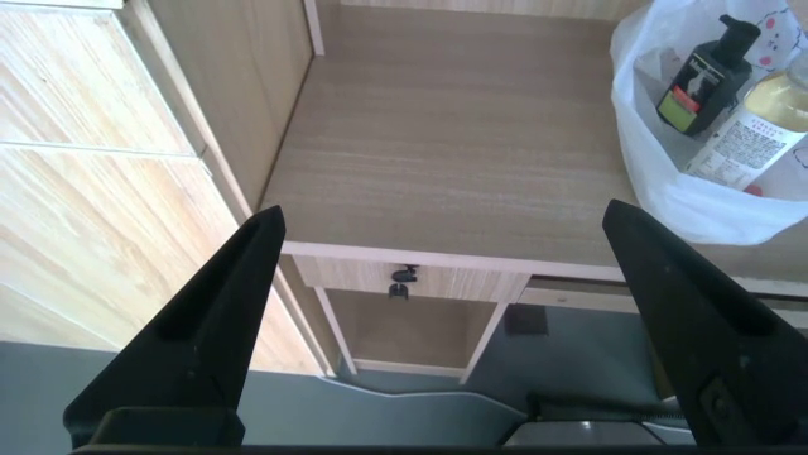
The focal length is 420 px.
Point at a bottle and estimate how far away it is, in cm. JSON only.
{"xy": [711, 77], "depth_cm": 46.7}
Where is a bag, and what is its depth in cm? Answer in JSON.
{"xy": [713, 214], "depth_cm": 39.5}
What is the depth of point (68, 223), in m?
0.471
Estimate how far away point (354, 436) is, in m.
0.962
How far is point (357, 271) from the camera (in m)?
0.495
